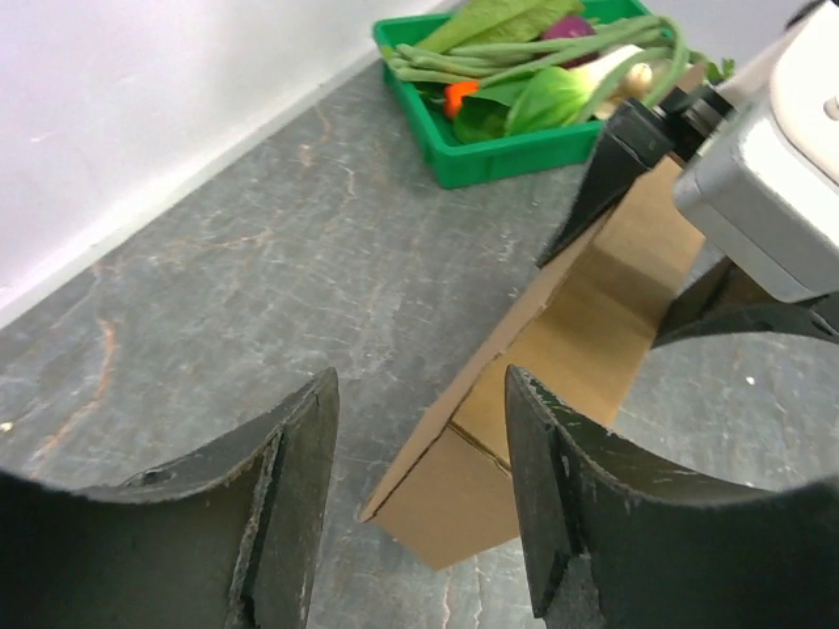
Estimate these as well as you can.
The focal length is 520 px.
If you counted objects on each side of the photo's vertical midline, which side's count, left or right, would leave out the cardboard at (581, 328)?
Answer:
Left.
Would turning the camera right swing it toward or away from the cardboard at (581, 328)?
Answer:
Toward.
